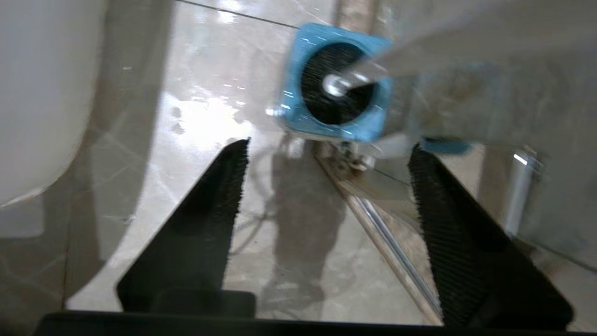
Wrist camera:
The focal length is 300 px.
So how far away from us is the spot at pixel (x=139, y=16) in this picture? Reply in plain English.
From where the picture was taken, the spot at pixel (x=139, y=16) is about 41.1 centimetres away.

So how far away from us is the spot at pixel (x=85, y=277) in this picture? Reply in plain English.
From where the picture was taken, the spot at pixel (x=85, y=277) is about 45.6 centimetres away.

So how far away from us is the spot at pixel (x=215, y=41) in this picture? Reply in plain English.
From where the picture was taken, the spot at pixel (x=215, y=41) is about 42.9 centimetres away.

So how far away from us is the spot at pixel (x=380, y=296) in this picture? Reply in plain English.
From where the picture was taken, the spot at pixel (x=380, y=296) is about 53.4 centimetres away.

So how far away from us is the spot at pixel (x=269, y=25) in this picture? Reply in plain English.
From where the picture was taken, the spot at pixel (x=269, y=25) is about 43.6 centimetres away.

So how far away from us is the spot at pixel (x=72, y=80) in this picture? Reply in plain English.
From where the picture was taken, the spot at pixel (x=72, y=80) is about 37.9 centimetres away.

